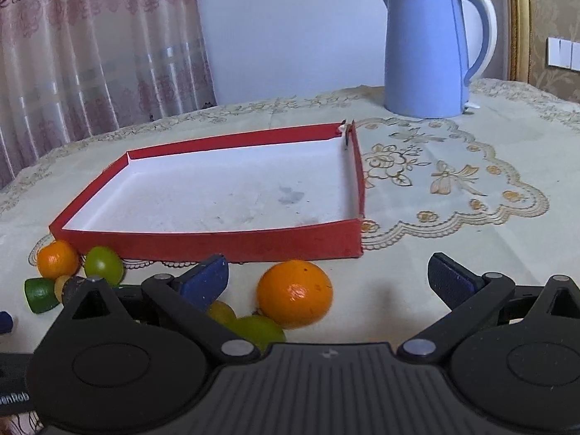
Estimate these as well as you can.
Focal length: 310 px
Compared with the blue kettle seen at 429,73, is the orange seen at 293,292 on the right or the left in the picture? Left.
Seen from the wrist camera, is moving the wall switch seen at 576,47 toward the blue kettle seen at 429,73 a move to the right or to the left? Left.
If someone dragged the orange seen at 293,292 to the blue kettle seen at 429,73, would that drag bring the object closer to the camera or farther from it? Farther.
